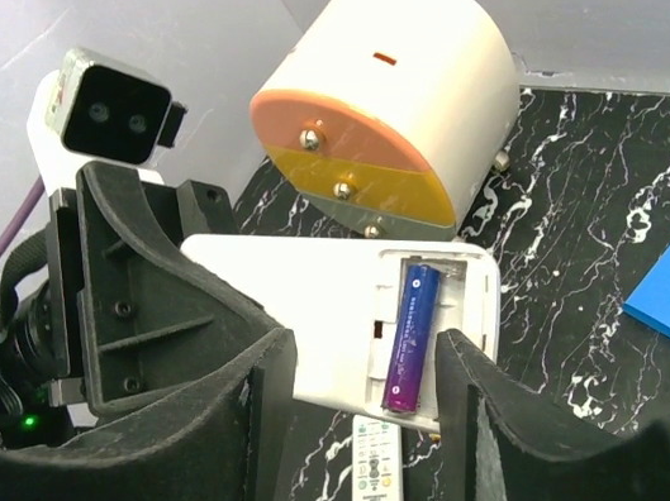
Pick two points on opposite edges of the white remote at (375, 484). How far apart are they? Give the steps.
Physical span ≈ 4.9 cm
Edge pixels: (352, 484), (402, 484)
Apparent span = 402 - 352 = 50 px
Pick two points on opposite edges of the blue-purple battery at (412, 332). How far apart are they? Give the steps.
Physical span ≈ 4.2 cm
Edge pixels: (398, 411), (425, 264)
Apparent span = sqrt((425 - 398)^2 + (411 - 264)^2) = 149 px
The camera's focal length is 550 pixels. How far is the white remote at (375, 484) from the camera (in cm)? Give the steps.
Distance = focal length * physical span / apparent span = 550 * 4.9 / 50 = 53.9 cm
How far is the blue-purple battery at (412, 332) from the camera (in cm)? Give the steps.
Distance = focal length * physical span / apparent span = 550 * 4.2 / 149 = 15.5 cm
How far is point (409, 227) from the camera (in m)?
0.583
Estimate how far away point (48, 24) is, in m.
0.599
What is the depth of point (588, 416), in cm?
49.4
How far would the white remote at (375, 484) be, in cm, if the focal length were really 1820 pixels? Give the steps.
Distance = focal length * physical span / apparent span = 1820 * 4.9 / 50 = 178.4 cm
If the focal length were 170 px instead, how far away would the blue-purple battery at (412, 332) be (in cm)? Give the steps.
Distance = focal length * physical span / apparent span = 170 * 4.2 / 149 = 4.8 cm
